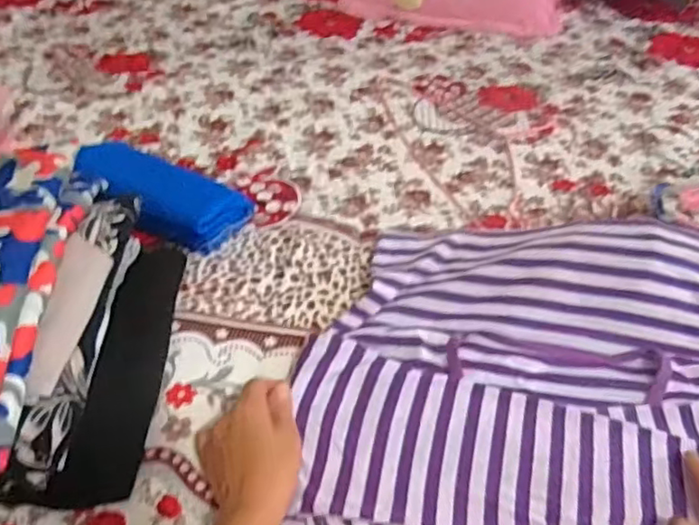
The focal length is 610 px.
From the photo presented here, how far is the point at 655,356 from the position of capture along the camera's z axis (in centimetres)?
52.0

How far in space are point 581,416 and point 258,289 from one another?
12.72 inches

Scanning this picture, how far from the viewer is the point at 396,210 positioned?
0.689 m

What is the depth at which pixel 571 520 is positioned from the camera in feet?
1.367

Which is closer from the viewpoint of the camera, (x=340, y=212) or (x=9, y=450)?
(x=9, y=450)

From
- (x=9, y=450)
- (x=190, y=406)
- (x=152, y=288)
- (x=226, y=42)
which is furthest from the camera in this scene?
(x=226, y=42)

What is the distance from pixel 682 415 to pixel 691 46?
705 mm

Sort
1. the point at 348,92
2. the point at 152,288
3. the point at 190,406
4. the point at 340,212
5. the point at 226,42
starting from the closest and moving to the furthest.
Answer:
the point at 190,406
the point at 152,288
the point at 340,212
the point at 348,92
the point at 226,42

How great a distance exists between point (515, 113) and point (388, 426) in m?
0.518

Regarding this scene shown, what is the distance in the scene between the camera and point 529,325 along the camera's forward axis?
555 mm

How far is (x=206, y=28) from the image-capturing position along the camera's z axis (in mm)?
999

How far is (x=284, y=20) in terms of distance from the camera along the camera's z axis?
40.31 inches

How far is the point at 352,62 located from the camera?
0.921 m

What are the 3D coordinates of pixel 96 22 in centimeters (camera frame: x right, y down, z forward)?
(-40.5, -38.3, 102.2)

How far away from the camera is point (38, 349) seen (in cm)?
44.6

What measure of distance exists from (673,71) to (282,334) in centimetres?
72.1

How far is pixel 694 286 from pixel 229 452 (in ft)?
1.452

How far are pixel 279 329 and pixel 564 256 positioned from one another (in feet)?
0.924

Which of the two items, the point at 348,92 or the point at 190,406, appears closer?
the point at 190,406

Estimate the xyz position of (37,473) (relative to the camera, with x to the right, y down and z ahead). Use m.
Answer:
(-0.206, 0.140, 0.402)

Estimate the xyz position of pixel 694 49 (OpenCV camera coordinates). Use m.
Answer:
(0.534, -0.327, 0.937)

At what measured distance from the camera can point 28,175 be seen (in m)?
0.537

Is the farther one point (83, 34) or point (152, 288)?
point (83, 34)
